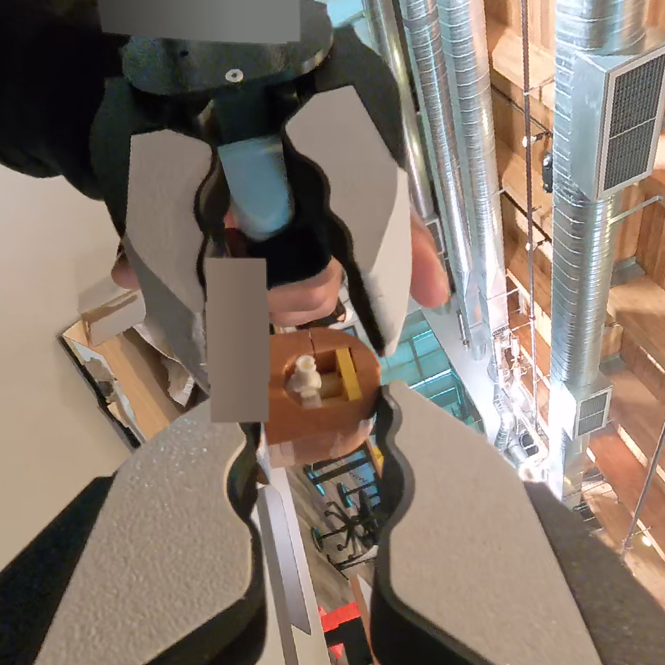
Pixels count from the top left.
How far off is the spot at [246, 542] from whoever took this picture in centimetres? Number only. 7.5
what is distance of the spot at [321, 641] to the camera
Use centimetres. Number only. 71.5
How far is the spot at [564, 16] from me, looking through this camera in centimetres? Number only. 279.3
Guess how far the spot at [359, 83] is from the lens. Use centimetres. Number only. 18.3
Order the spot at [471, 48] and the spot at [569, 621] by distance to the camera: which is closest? spot at [569, 621]
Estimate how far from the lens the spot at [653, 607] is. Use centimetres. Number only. 6.6
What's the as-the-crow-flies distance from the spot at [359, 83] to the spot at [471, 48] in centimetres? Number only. 529.5
